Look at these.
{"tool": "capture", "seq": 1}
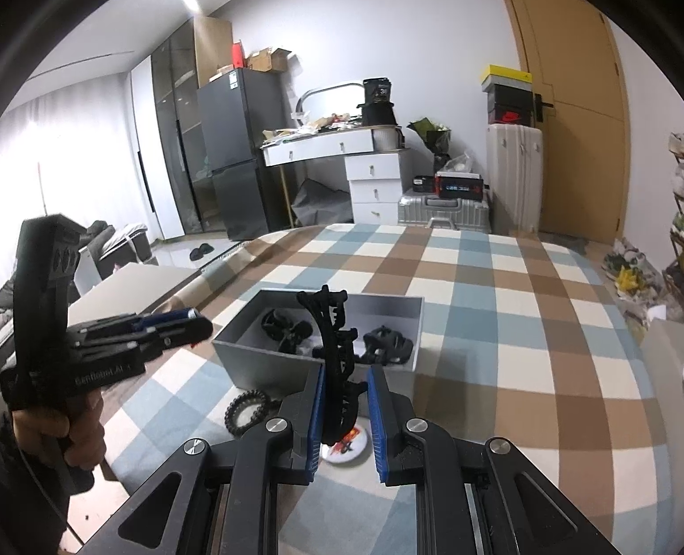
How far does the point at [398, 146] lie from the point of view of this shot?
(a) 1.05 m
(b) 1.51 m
b
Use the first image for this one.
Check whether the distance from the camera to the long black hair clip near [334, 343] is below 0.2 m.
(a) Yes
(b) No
a
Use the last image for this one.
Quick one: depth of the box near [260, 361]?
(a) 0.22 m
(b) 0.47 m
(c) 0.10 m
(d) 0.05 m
a
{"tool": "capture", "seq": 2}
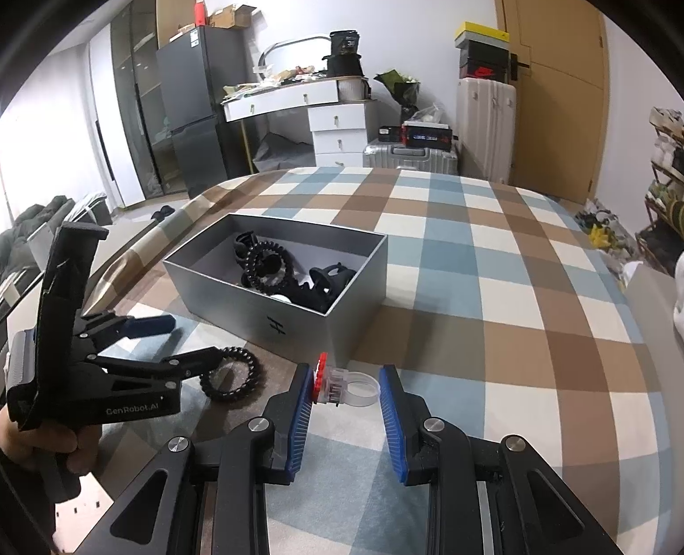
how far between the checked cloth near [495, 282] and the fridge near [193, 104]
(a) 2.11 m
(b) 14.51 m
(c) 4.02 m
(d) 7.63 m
a
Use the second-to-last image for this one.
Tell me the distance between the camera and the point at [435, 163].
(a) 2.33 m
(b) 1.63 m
b
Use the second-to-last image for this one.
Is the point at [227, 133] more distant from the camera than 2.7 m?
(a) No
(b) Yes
a
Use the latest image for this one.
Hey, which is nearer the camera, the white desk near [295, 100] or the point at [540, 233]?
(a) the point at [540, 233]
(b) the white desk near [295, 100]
a
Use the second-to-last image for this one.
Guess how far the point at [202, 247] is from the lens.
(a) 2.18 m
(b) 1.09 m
a
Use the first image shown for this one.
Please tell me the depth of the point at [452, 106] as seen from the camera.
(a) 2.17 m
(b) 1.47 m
b
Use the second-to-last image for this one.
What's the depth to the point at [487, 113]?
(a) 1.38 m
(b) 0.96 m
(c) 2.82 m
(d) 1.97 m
a
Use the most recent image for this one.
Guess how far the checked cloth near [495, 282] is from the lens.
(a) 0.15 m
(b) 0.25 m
b
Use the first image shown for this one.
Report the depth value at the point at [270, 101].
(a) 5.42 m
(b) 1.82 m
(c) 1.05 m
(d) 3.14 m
b
